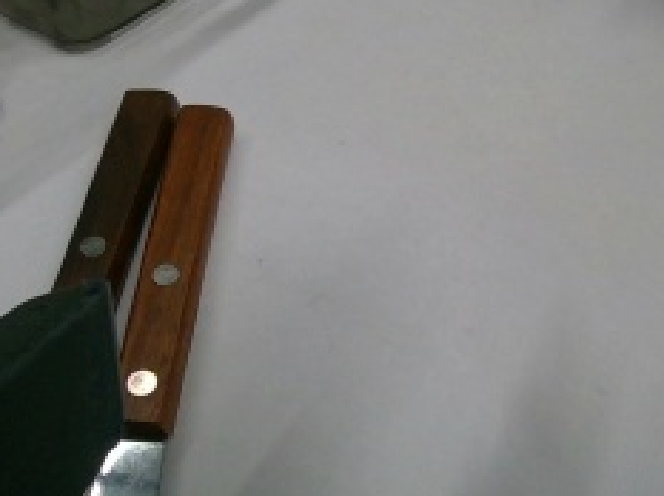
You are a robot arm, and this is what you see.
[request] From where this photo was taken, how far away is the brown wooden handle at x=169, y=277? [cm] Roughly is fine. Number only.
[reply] 14
